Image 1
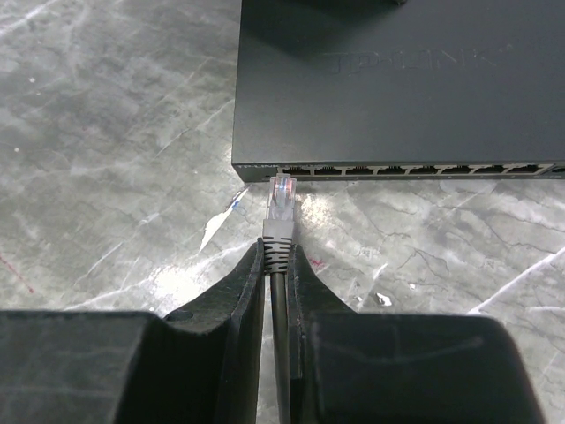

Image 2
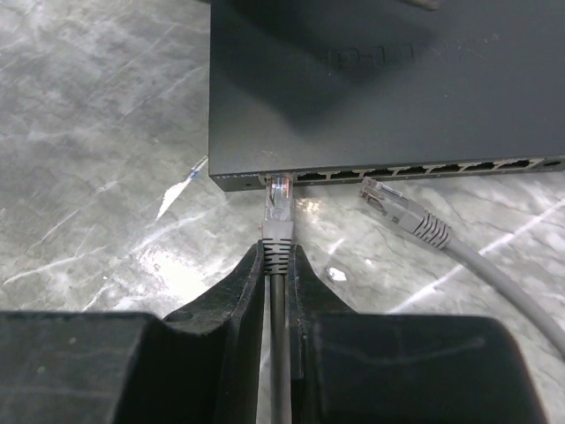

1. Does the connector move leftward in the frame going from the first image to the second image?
no
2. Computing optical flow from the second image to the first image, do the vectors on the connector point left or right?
left
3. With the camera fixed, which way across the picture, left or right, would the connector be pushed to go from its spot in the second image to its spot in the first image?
left
